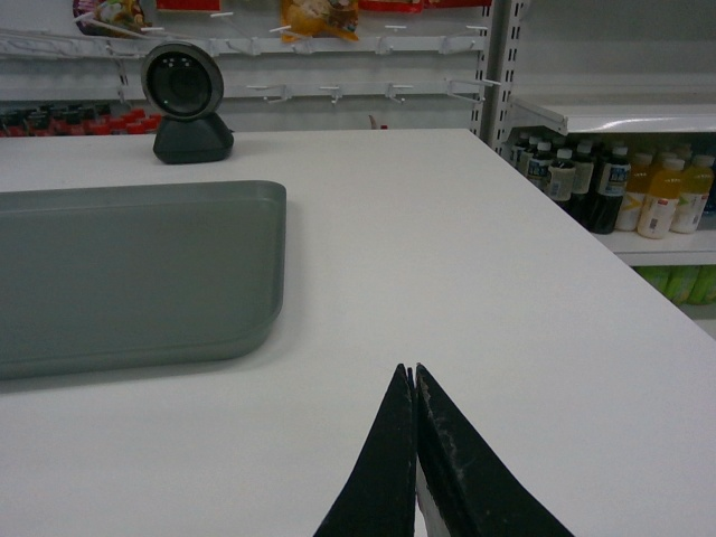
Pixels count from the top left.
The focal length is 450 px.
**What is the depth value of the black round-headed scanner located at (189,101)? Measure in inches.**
21.7 inches

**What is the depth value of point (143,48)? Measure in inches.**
43.6 inches

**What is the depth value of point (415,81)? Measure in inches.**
47.9 inches

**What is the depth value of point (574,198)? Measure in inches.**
43.5 inches

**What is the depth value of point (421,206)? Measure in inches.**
17.9 inches

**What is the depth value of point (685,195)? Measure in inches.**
42.8 inches

